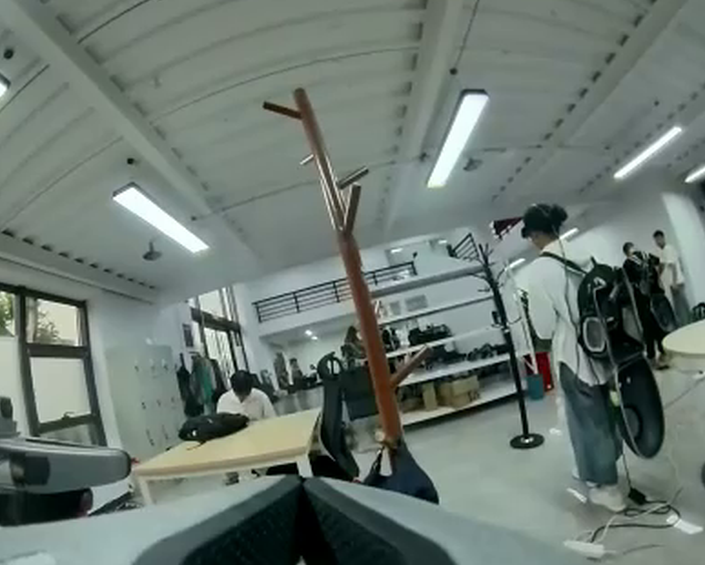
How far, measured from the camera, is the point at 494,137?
9.427 ft

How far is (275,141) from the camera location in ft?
7.204

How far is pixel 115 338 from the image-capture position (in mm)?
2819

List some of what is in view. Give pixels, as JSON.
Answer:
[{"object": "cap", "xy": [405, 471]}]

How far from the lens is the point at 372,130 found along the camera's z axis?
2.417 m

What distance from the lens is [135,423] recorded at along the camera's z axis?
7.474 ft

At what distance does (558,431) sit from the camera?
6.509 ft

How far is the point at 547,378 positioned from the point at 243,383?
3.726 meters

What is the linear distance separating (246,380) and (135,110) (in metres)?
2.130

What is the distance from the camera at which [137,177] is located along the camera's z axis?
1.877 m

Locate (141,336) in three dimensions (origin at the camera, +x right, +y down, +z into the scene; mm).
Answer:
(-3144, 689, 3346)

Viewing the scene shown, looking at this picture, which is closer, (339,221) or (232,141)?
(339,221)

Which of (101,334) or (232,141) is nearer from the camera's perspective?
(232,141)

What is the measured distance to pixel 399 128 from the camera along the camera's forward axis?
2481 millimetres

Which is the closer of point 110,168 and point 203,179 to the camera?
point 110,168

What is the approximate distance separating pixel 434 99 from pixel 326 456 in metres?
2.601

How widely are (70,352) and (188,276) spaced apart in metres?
2.063

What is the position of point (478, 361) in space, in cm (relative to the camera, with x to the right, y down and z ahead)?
(167.8, 98.0, 345.3)
